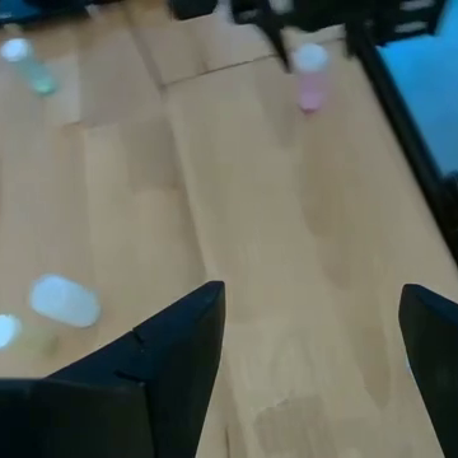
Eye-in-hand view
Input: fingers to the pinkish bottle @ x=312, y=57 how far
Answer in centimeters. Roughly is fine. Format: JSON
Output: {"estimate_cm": 29}
